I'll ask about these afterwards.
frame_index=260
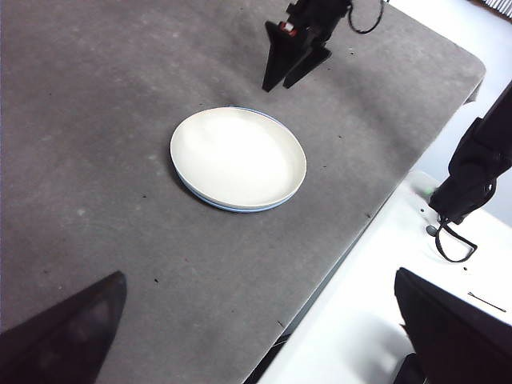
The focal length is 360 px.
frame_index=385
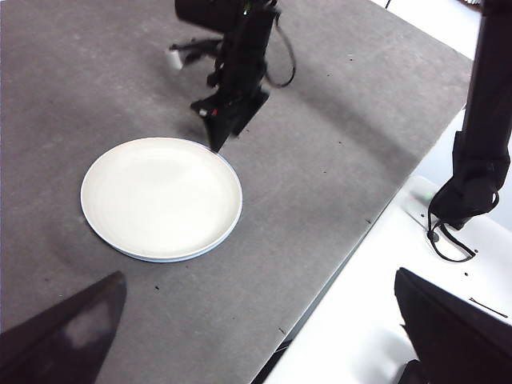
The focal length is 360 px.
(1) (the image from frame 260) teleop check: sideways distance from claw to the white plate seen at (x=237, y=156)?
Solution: left 1.5 in
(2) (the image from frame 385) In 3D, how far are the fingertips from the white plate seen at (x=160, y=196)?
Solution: 16.1 in
